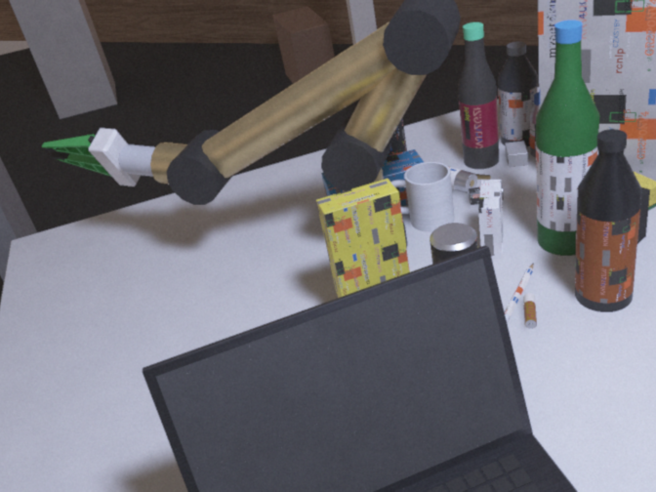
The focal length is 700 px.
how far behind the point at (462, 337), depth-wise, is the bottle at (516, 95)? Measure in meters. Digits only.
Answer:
0.485
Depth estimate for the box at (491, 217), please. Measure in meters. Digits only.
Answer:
0.916
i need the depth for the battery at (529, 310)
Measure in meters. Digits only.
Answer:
0.835
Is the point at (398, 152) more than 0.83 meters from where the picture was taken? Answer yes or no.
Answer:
yes
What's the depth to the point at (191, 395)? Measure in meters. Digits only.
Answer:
0.606
